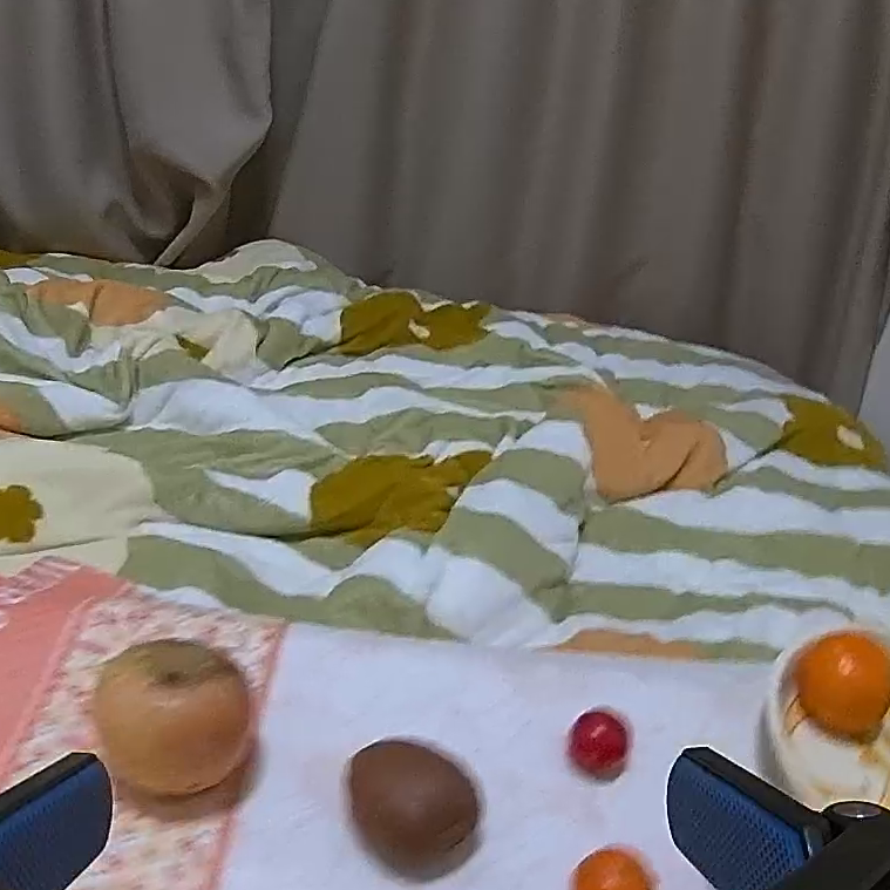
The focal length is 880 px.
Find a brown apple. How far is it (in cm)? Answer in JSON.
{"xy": [172, 715], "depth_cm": 34.6}
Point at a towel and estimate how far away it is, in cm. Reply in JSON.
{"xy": [450, 719], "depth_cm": 43.7}
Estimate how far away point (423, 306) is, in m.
1.366
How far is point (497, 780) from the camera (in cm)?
40.9
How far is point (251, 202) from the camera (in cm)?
139.7
